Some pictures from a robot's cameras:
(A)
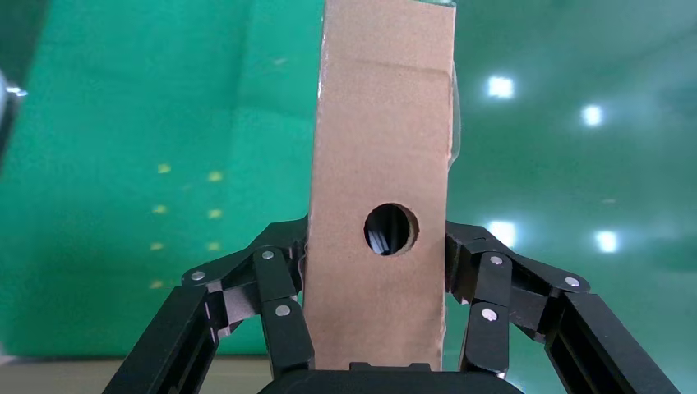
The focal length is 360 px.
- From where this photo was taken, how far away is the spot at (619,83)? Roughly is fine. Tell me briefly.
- Looks like 84 cm.
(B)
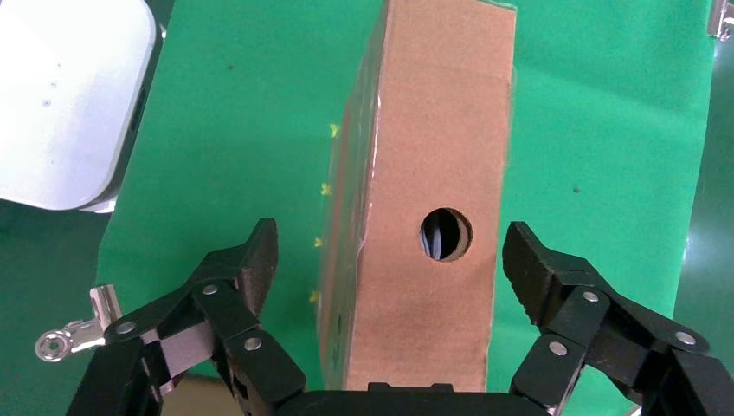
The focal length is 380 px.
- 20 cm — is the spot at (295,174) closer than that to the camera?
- No.
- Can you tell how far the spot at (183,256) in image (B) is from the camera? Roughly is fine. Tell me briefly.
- About 35 cm from the camera.
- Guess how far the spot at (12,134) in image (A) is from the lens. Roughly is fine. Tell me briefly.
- It's about 46 cm away.
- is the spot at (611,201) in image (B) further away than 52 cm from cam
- No.
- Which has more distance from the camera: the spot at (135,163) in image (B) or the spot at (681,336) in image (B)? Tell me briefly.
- It's the spot at (135,163) in image (B).
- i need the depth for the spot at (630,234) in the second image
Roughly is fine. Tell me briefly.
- Somewhere near 40 cm.
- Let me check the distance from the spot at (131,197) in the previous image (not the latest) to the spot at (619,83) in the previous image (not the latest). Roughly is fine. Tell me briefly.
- About 104 cm apart.
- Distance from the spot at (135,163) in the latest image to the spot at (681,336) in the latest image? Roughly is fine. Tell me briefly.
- My estimate is 40 cm.
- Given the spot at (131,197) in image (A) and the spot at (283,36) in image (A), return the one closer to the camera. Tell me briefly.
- I'd say the spot at (131,197) in image (A).
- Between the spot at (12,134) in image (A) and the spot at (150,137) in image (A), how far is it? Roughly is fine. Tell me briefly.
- It's about 16 cm.
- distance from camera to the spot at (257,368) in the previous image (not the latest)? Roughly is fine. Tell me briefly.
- Somewhere near 48 cm.
